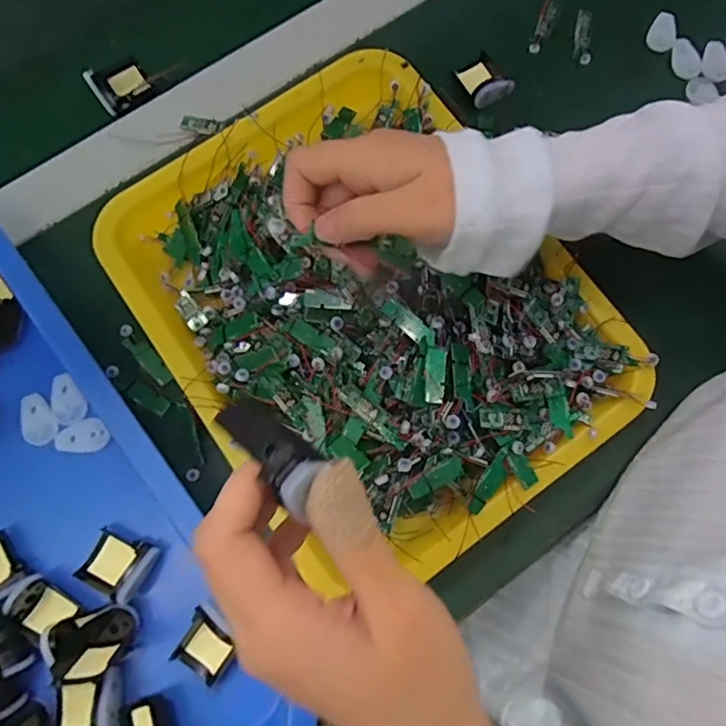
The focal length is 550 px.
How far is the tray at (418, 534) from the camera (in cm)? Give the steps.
Edge pixels: (240, 118), (505, 522)
Actual span ≈ 32.8 cm
Span in pixels = √((505 − 240)² + (522 − 118)²) = 483 px
Depth = focal length × actual span / span in pixels = 550 × 32.8 / 483 = 37.3 cm
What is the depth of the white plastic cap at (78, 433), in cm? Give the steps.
Edge pixels: (55, 449), (106, 428)
Actual span ≈ 3.7 cm
Span in pixels = √((106 − 55)² + (449 − 428)²) = 55 px
Depth = focal length × actual span / span in pixels = 550 × 3.7 / 55 = 37.0 cm
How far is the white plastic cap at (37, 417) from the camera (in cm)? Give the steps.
Edge pixels: (38, 393), (38, 447)
Actual span ≈ 3.7 cm
Span in pixels = 447 − 393 = 54 px
Depth = focal length × actual span / span in pixels = 550 × 3.7 / 54 = 37.7 cm
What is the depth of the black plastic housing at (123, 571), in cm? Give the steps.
Edge pixels: (150, 542), (111, 600)
Actual span ≈ 4.5 cm
Span in pixels = √((150 − 111)² + (600 − 542)²) = 70 px
Depth = focal length × actual span / span in pixels = 550 × 4.5 / 70 = 35.4 cm
